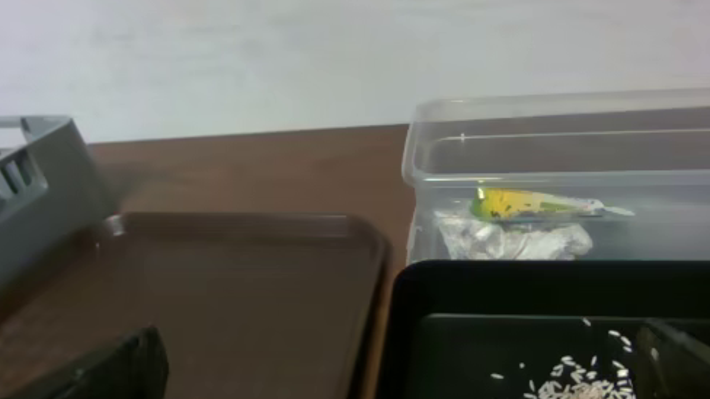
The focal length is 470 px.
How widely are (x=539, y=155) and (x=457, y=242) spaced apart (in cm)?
12.3

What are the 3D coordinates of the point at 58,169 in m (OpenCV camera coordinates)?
(-0.277, -0.028, 0.460)

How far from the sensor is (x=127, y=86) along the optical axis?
0.641m

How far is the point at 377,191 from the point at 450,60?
0.204 metres

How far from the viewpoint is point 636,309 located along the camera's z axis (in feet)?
0.958

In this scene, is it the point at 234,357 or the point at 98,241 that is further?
the point at 98,241

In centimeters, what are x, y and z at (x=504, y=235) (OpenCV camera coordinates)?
(10.3, 2.5, 32.1)

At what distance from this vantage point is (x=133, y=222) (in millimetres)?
470

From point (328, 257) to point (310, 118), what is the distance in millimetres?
284

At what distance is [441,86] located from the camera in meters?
0.583

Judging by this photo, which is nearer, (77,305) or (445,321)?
(445,321)

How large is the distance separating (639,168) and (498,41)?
0.242 m

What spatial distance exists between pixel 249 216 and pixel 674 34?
511 millimetres

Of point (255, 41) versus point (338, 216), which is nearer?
point (338, 216)

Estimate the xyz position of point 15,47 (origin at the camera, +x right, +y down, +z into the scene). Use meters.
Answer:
(-0.437, -0.197, 0.633)

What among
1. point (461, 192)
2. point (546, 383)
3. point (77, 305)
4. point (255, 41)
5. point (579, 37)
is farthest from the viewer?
point (255, 41)

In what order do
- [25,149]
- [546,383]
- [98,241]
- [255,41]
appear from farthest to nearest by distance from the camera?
[255,41]
[98,241]
[25,149]
[546,383]

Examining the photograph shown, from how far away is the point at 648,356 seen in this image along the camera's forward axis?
84 millimetres

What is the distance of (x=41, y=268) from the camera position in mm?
429

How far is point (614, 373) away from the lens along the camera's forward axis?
0.864ft

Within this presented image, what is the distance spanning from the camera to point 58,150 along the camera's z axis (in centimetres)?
46.1

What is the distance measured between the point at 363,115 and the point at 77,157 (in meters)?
0.321

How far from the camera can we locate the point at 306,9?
0.558 m
